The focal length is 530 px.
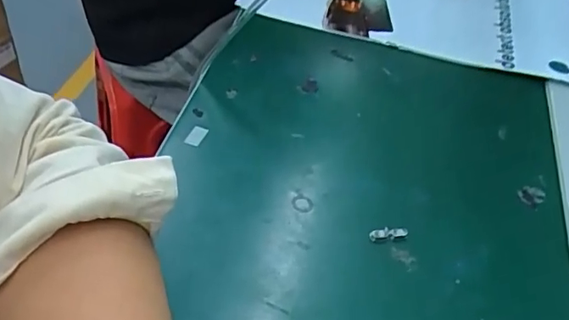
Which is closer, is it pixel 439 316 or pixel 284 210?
pixel 439 316

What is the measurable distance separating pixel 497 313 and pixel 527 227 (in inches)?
3.16

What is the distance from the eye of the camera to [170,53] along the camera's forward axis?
2.397 ft

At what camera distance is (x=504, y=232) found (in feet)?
1.254

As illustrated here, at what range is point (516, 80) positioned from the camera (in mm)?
522

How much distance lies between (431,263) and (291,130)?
143mm

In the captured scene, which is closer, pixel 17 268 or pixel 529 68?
pixel 17 268

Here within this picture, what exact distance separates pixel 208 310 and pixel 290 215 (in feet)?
0.302

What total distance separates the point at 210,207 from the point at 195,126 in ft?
0.244

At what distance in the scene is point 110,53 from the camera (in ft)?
2.659

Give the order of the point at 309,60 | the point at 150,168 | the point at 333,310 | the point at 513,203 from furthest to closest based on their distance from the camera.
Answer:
1. the point at 309,60
2. the point at 513,203
3. the point at 333,310
4. the point at 150,168

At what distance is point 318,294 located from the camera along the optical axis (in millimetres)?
322

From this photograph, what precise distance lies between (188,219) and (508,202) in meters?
0.233

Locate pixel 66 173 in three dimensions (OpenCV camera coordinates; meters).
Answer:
(-0.109, 0.007, 0.254)

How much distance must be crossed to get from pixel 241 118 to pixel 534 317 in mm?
247

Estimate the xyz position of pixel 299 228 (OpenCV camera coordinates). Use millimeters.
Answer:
(10, 47, 358)

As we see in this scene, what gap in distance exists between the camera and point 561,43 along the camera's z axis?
55.6cm

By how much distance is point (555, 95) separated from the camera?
51.3cm

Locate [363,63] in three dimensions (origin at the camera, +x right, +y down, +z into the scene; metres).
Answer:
(0.072, -0.089, 0.511)

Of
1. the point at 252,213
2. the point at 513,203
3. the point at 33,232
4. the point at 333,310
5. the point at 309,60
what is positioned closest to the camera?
the point at 33,232

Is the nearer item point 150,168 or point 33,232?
point 33,232

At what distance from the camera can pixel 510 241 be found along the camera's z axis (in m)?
0.378

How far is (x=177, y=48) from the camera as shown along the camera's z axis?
718mm
